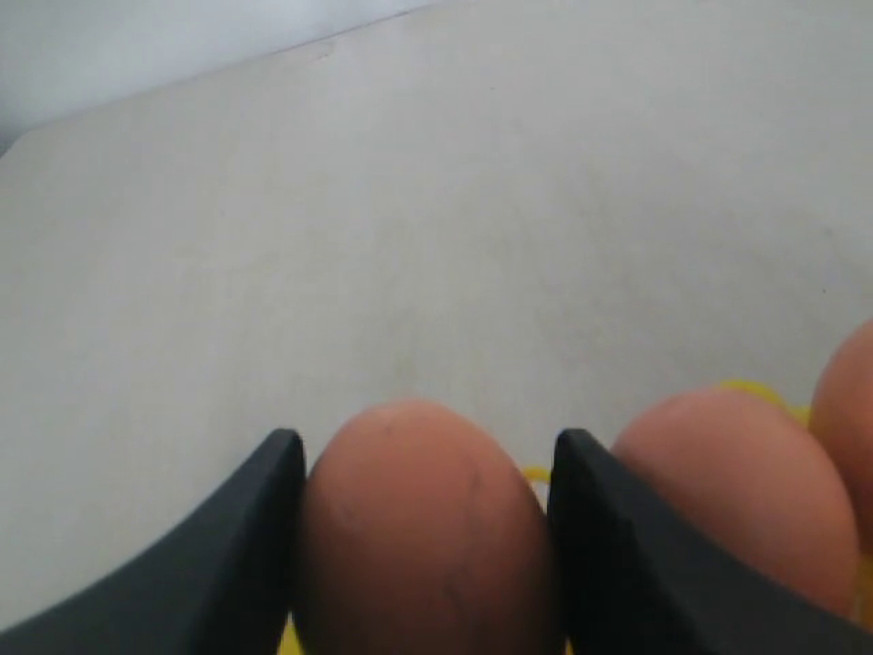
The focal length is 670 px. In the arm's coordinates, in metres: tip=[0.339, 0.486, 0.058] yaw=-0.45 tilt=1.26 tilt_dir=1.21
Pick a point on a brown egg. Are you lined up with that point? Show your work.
Brown egg: pixel (426, 553)
Going straight down, the gripper lands at: (430, 478)
Offset right in the picture ≈ 0.005 m
Offset up in the picture ≈ -0.026 m
Picture right, in the arm's axes = (cos(yaw), sin(yaw)) = (cos(-0.45), sin(-0.45)) = (0.900, -0.435)
Picture up, in the arm's axes = (-sin(yaw), cos(yaw)) = (0.435, 0.900)
Move = offset right × picture right + offset up × picture up = 0.005 × (0.900, -0.435) + (-0.026) × (0.435, 0.900) = (-0.007, -0.026) m
New position = tip + move = (0.339, 0.486) + (-0.007, -0.026) = (0.332, 0.460) m
Distance to move = √((-0.007)² + (-0.026)²) = 0.027 m
Lined up (within 0.02 m)? 0.027 ≥ 0.02, so no
